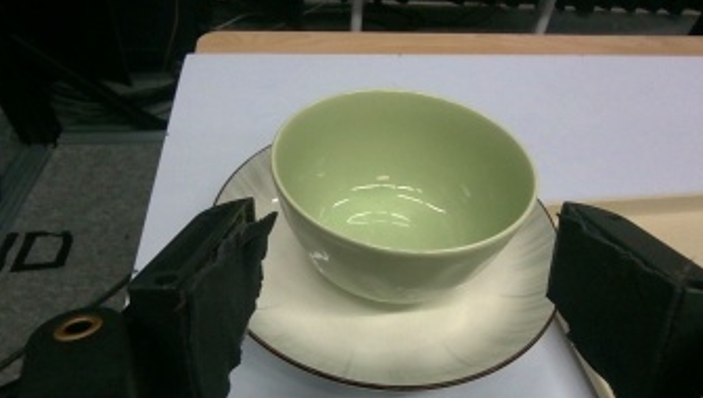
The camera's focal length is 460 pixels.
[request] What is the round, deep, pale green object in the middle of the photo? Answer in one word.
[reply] Bowl
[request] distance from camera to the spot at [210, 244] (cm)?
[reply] 8.0 cm
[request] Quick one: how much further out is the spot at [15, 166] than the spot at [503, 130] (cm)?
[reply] 96.6 cm
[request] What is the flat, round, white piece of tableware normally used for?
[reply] It is a plate, normally used for serving or holding food.
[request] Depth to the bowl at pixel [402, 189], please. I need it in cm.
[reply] 27.9 cm
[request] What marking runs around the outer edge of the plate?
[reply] A thin dark line runs around the plate's rim.
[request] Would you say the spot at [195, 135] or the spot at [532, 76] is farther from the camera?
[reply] the spot at [532, 76]
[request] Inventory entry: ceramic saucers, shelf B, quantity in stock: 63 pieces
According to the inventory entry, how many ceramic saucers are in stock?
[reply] There are 63 pieces in stock.
